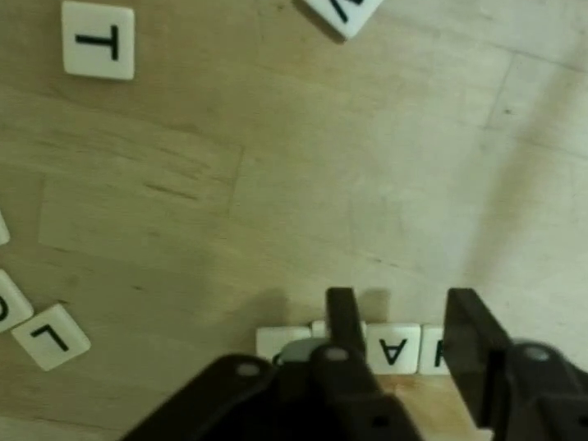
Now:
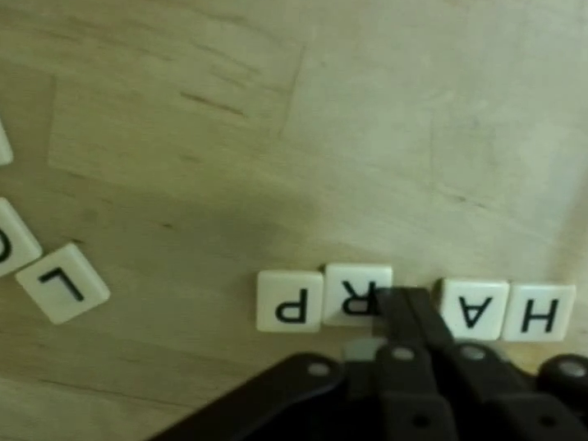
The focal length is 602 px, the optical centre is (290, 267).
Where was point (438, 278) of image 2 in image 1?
[364, 325]
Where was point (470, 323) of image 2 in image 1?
[390, 360]
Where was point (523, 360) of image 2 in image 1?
[441, 390]
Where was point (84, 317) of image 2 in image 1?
[70, 364]
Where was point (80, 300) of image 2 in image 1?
[66, 350]
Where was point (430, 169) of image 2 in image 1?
[351, 238]
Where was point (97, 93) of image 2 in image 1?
[77, 186]
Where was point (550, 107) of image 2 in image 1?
[443, 188]
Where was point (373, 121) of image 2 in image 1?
[301, 202]
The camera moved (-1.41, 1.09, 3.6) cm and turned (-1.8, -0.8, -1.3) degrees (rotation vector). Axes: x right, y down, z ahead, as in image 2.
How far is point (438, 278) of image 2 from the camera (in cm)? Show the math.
In image 1: (364, 325)
Lens distortion: small
Corrected for the turn = (364, 325) rotated by (1.8, 0.8, 1.3) degrees = (371, 308)
Parallax in x = 371 - 438 = -67 px
Pixels from centre = 371 - 290 = 81 px
Depth = (focal length * move right - pixels from centre * move ahead) / parallax = (602 * (-1.41) - 81 * 3.6) / (-67) = (-848.82 - 291.6) / (-67) = -1140.42 / (-67) = 17.0 cm
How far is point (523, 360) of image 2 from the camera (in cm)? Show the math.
In image 1: (441, 390)
Lens distortion: small
Corrected for the turn = (441, 390) rotated by (1.8, 0.8, 1.3) degrees = (446, 374)
Parallax in x = 446 - 523 = -77 px
Pixels from centre = 446 - 290 = 156 px
Depth = (focal length * move right - pixels from centre * move ahead) / parallax = (602 * (-1.41) - 156 * 3.6) / (-77) = (-848.82 - 561.6) / (-77) = -1410.42 / (-77) = 18.3 cm
